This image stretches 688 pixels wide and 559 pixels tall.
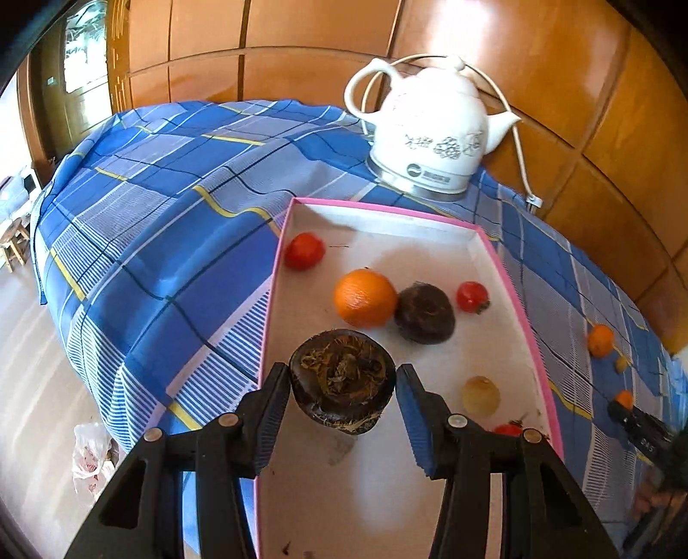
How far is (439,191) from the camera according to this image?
0.301m

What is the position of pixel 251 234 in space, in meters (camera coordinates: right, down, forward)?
(-0.071, -0.051, 0.196)

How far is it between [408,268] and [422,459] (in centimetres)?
17.3

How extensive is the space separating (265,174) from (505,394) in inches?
12.78

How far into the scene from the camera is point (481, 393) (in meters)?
0.138

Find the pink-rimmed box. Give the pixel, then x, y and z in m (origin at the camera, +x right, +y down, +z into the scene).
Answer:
(494, 345), at (0.124, 0.038, 0.186)

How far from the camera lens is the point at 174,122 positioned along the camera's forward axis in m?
0.396

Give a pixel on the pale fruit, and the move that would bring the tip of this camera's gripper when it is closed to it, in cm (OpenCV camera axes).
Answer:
(480, 395), offset (8.5, 2.4, 0.8)

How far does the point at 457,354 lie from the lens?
17.7 centimetres

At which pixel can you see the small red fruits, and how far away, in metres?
[303,251], 0.188 metres

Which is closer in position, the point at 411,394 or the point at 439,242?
the point at 411,394

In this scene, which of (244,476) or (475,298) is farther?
(475,298)

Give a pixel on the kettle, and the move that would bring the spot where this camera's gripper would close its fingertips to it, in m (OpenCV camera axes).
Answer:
[434, 133], offset (0.104, -0.221, 0.112)

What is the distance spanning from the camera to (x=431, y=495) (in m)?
0.117

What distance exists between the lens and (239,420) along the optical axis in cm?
7.4

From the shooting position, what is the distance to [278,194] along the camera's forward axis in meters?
0.242

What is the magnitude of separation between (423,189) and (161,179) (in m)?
0.346

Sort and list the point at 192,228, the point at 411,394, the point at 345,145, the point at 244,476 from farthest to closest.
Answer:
the point at 345,145, the point at 192,228, the point at 411,394, the point at 244,476

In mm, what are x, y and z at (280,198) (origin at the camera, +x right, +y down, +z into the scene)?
(-58, -95, 233)

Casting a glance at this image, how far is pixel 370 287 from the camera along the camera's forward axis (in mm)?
156

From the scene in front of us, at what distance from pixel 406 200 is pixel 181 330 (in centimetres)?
27.0
